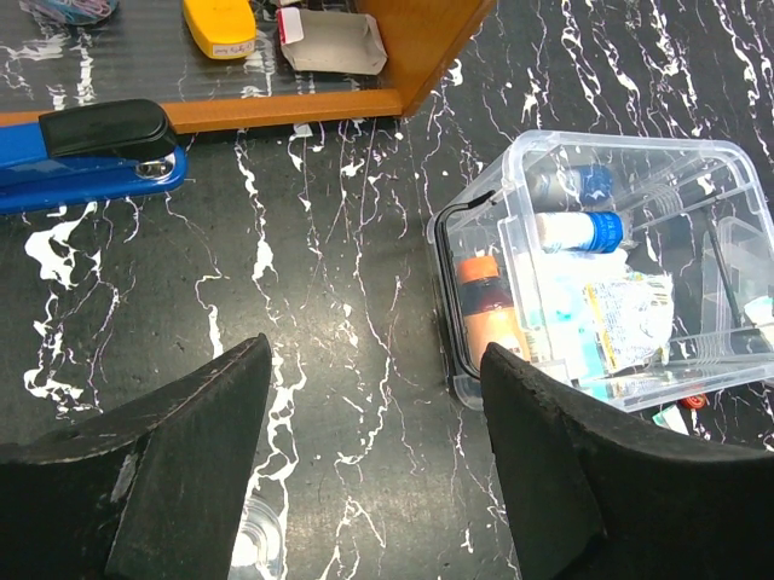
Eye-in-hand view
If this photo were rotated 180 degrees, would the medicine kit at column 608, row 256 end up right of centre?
No.
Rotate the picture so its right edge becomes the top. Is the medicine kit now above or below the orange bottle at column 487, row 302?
Above.
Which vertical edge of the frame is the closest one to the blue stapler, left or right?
Left.
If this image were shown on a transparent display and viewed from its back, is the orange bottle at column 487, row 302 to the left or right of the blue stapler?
Left.
